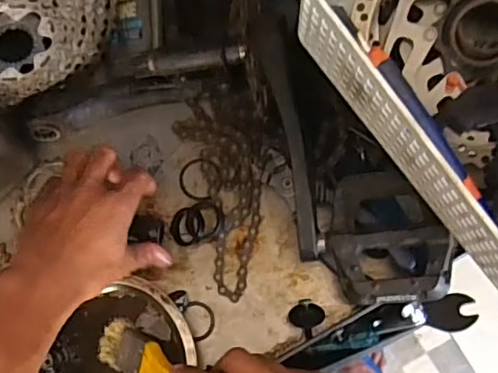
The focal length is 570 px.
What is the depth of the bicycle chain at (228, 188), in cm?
52.0
